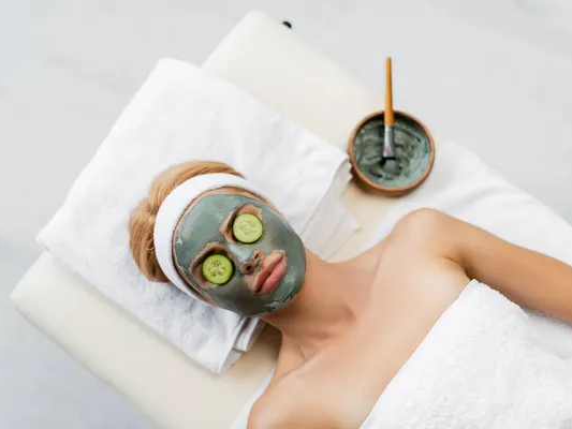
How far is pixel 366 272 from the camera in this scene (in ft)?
4.31

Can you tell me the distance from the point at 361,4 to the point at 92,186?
114 centimetres

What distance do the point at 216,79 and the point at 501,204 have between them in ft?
2.26

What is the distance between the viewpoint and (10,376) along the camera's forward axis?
195 centimetres

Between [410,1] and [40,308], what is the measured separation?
1.45 meters

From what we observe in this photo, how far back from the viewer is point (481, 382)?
1153 millimetres

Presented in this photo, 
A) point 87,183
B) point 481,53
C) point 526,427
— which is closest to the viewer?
point 526,427

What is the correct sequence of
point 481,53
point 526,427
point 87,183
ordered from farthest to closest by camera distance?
1. point 481,53
2. point 87,183
3. point 526,427

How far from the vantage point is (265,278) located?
3.67 feet

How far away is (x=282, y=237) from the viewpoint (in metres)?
1.14

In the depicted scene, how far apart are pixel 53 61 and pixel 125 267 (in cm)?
105

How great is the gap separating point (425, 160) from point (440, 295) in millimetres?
359

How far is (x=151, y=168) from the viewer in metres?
1.39

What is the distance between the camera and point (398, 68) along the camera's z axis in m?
2.05

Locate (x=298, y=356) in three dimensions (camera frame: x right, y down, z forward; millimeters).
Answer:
(26, 289, 1317)

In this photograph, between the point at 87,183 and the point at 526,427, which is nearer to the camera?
the point at 526,427

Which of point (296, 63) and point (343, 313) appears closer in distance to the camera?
point (343, 313)

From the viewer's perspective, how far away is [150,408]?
4.56 ft

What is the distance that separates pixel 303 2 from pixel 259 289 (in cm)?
129

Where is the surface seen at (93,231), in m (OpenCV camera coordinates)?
(-0.41, 0.04, 1.38)

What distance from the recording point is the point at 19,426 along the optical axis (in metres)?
1.93

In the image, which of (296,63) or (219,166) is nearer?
(219,166)

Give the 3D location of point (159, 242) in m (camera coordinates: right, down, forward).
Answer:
(-0.23, 0.05, 1.17)
